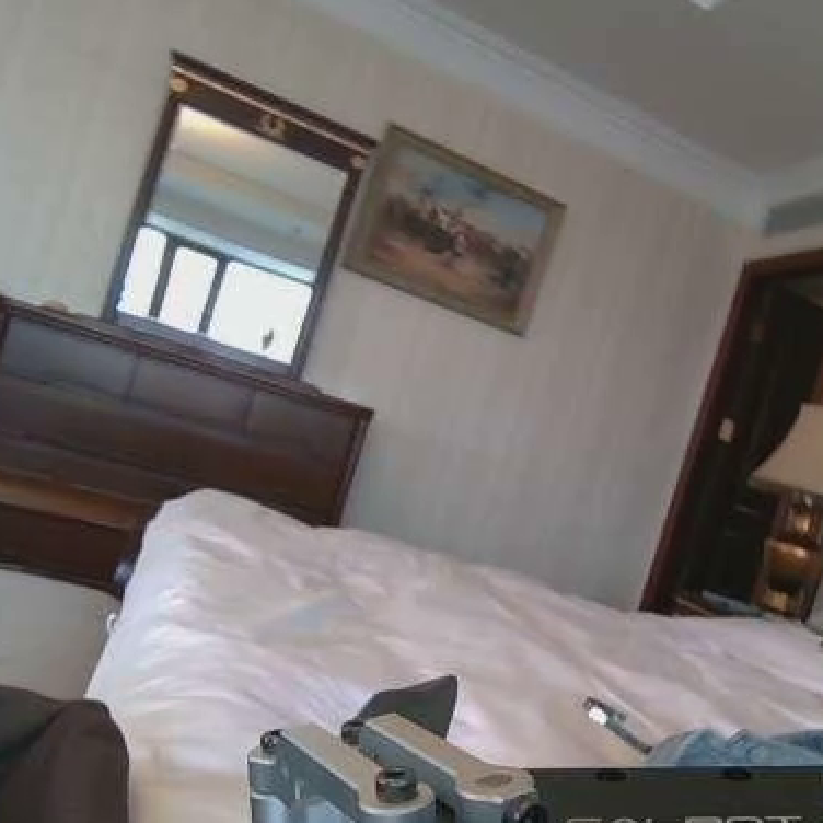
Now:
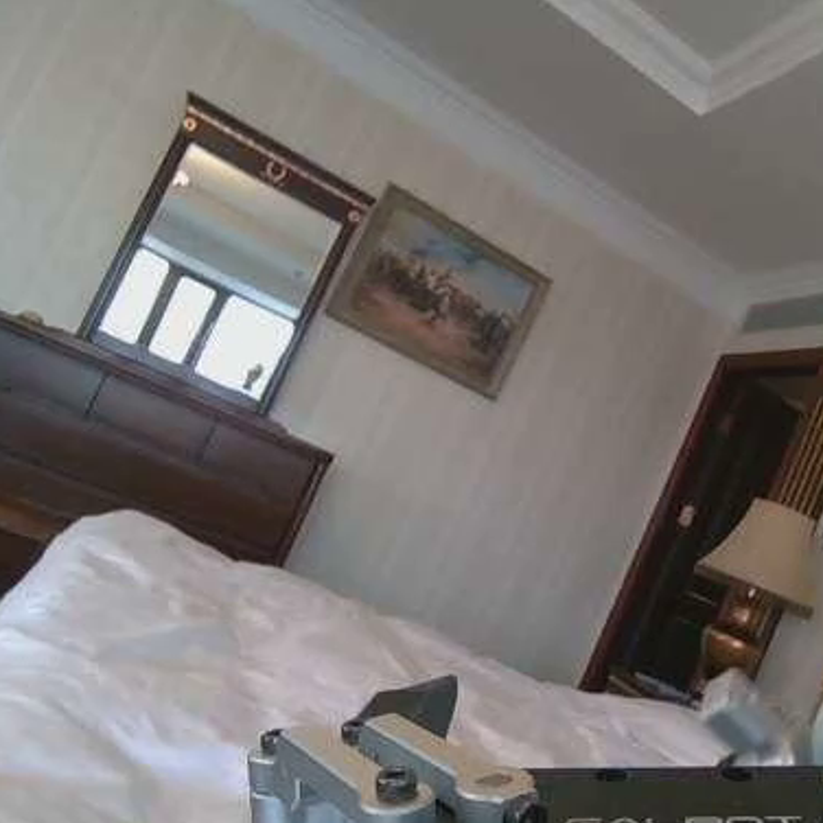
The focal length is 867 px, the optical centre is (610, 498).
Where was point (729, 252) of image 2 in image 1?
[743, 153]
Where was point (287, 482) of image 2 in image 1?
[331, 442]
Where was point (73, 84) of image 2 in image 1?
[53, 57]
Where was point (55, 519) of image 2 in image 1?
[138, 506]
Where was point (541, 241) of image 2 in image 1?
[550, 165]
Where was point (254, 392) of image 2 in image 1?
[280, 356]
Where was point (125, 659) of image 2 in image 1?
[281, 640]
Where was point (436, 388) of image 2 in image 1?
[463, 330]
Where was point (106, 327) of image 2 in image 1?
[123, 307]
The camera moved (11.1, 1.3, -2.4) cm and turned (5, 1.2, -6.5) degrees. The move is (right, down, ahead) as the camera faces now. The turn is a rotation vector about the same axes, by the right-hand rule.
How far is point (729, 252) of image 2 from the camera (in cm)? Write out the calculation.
Same point in image 1: (743, 153)
Lens distortion: small
Without the rotation = (743, 153) rotated by (-5, -1.2, 6.5) degrees = (754, 254)
Disparity in x = 754 − 729 = 25 px
Pixels from centre = 754 − 610 = 144 px
Depth = (focal length × move right − pixels from centre × move ahead) / disparity = (867 × 11.1 − 144 × (-2.4)) / 25 = (9623.7 − (-345.6)) / 25 = 9969.3 / 25 = 398.8 cm
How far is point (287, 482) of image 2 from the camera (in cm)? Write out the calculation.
Same point in image 1: (331, 442)
Lens distortion: small
Without the rotation = (331, 442) rotated by (-5, -1.2, 6.5) degrees = (316, 485)
Disparity in x = 316 − 287 = 29 px
Pixels from centre = 316 − 610 = -294 px
Depth = (focal length × move right − pixels from centre × move ahead) / disparity = (867 × 11.1 − (-294) × (-2.4)) / 29 = (9623.7 − 705.6) / 29 = 8918.1 / 29 = 307.5 cm
